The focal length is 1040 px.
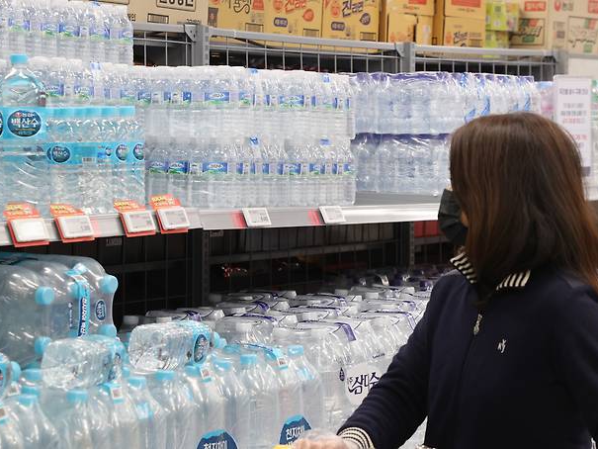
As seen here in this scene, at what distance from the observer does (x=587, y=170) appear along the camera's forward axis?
4.34 m

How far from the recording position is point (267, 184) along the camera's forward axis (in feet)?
10.9

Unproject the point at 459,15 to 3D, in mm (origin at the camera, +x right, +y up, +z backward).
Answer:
(836, 1091, -5424)

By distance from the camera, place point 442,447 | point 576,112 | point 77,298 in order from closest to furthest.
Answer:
point 442,447 → point 77,298 → point 576,112

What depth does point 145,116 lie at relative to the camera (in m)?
3.18

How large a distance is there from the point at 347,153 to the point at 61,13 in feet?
3.60

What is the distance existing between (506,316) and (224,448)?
3.62 ft

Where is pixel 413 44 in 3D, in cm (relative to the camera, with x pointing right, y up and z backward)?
(51, 81, -465)

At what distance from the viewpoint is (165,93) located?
10.4 ft

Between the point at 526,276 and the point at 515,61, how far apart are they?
338 cm

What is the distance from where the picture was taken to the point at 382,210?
3.56 meters

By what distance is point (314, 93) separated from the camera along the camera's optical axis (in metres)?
3.48

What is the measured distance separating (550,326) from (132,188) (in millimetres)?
1360

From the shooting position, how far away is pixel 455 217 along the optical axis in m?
2.08

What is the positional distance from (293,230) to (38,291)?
2.12 meters

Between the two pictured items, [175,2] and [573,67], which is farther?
[573,67]

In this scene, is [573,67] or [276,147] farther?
[573,67]

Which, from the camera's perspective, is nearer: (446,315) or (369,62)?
(446,315)

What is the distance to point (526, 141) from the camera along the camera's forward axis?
6.33 feet

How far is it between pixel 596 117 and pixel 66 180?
8.53 ft

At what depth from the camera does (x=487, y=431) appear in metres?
2.01

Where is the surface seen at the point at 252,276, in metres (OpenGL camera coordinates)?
(-0.20, -0.22, -4.43)

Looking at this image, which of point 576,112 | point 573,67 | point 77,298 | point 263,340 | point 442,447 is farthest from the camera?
point 573,67
